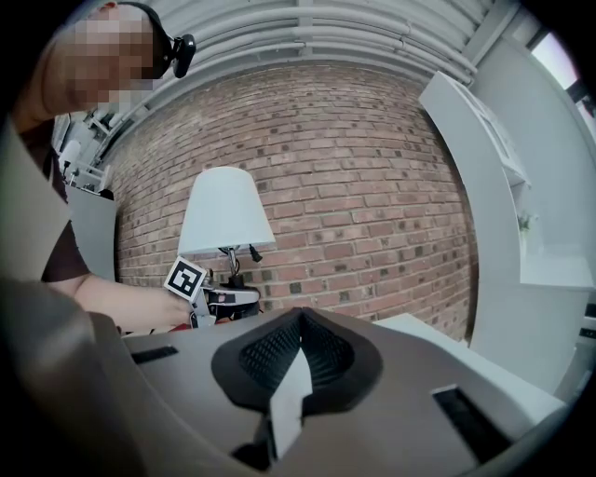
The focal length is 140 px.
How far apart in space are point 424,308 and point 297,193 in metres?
0.760

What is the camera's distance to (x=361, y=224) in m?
0.525

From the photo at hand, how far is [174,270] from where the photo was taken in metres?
0.200

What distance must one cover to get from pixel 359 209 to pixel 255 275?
1.588ft

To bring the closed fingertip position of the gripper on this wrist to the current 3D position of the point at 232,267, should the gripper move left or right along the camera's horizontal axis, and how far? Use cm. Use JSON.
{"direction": "left", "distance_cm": 14.6}

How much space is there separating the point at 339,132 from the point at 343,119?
0.107 metres

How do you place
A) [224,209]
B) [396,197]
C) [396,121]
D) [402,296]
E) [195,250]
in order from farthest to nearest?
[396,121] > [396,197] > [402,296] > [224,209] > [195,250]

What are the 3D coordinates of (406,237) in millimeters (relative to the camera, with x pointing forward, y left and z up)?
(512, -446, 8)

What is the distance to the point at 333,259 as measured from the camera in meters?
0.514

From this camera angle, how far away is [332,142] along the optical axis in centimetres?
56.3

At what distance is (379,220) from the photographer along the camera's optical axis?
523mm

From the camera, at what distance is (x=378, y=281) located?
498 millimetres

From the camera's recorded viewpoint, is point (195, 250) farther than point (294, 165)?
No

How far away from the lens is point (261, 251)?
52.6 centimetres

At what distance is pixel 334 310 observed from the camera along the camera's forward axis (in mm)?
492

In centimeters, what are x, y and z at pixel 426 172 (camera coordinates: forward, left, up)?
(53.9, -64.3, 34.0)

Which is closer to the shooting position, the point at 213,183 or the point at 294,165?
the point at 213,183

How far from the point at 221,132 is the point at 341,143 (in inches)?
24.71

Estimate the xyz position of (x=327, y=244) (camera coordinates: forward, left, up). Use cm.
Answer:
(52.0, -10.0, -2.1)

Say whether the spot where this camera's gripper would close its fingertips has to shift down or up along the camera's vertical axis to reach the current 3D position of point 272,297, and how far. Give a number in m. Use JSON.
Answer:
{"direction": "down", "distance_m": 0.170}

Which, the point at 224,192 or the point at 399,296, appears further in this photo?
the point at 399,296

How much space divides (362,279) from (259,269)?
39.7cm

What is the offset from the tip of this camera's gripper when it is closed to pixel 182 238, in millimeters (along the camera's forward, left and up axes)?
(106, 210, 55)

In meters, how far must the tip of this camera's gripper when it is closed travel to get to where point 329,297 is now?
0.441

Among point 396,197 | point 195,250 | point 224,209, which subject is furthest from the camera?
point 396,197

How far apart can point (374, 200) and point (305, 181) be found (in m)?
0.295

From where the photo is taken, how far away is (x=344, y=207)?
1.744 feet
